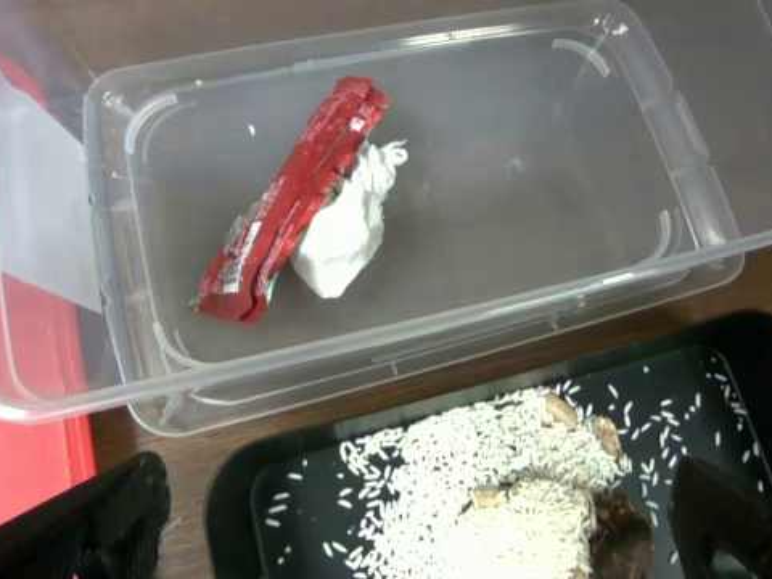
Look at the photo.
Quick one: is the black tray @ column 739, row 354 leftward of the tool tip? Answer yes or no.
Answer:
no
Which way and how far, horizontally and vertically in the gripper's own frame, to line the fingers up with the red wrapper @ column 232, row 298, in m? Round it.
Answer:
Shift 0.08 m left and 0.02 m down.
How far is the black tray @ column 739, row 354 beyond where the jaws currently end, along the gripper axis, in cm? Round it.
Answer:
15 cm.
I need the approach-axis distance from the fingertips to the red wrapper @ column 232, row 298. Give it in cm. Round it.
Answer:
The red wrapper @ column 232, row 298 is 12 cm ahead.
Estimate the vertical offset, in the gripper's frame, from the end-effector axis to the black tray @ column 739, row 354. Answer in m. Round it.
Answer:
Move 0.07 m down.
